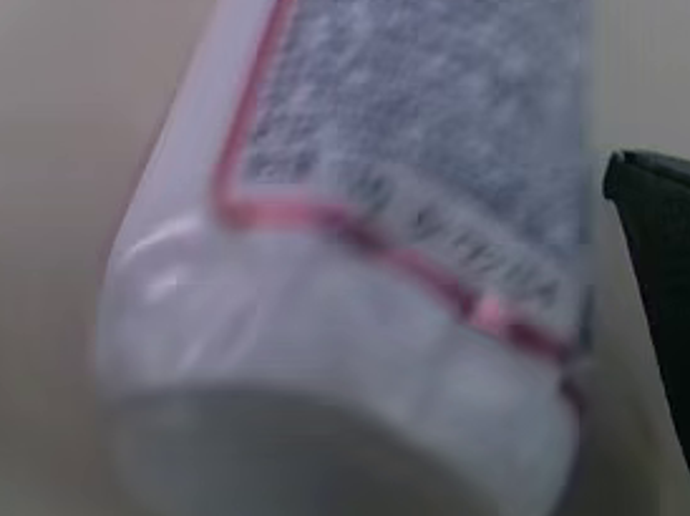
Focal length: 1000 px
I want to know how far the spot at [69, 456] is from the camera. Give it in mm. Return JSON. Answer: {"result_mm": 89}
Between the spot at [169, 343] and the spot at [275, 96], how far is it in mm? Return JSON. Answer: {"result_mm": 23}
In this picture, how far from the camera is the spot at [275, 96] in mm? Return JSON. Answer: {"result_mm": 82}
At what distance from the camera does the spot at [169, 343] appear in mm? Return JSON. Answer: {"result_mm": 73}
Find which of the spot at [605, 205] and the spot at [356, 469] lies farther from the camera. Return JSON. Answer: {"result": "spot at [605, 205]"}
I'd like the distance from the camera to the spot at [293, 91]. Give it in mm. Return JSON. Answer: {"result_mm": 82}
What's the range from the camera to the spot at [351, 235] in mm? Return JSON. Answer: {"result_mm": 73}
